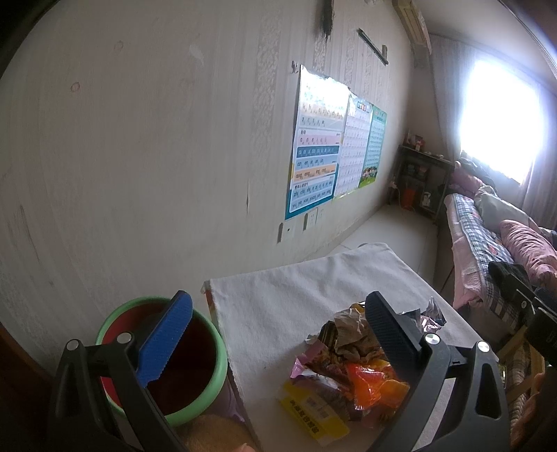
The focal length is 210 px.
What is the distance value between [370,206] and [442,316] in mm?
1536

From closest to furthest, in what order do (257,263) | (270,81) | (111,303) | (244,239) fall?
1. (111,303)
2. (270,81)
3. (244,239)
4. (257,263)

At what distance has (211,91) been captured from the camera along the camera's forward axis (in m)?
0.390

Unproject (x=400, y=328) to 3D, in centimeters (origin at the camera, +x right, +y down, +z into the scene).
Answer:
(5.0, 3.8, 7.2)

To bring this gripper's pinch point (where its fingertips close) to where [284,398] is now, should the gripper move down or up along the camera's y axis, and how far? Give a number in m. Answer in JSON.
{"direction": "down", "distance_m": 0.203}

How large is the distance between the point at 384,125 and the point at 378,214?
913mm

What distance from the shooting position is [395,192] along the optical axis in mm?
2190

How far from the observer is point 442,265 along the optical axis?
39.44 inches

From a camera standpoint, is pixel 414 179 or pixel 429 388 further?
pixel 414 179

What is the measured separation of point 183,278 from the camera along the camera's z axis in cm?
56.0

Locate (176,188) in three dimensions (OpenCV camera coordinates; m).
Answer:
(-0.234, -0.106, 0.440)

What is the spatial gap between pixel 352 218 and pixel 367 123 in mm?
683

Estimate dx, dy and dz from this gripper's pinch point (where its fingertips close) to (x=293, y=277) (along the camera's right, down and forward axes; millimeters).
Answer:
(34, 63, 351)

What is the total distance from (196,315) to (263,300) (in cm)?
14.1

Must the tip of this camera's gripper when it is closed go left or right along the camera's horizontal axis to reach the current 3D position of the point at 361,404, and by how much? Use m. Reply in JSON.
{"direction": "right", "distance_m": 0.092}

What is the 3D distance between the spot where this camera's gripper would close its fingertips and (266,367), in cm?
23.7

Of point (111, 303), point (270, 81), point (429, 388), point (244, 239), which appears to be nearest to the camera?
point (429, 388)

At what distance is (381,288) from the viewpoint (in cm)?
46.7

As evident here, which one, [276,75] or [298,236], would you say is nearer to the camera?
[276,75]

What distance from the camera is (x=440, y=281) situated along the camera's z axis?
0.901 metres

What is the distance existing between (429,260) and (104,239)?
71.51 inches

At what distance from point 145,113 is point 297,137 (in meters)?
0.512

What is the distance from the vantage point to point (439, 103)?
1602mm

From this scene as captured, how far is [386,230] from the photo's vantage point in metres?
1.689

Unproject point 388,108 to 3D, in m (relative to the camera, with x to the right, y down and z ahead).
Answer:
(0.853, -0.994, 1.292)

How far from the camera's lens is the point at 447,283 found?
754mm

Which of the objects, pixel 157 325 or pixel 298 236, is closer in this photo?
pixel 157 325
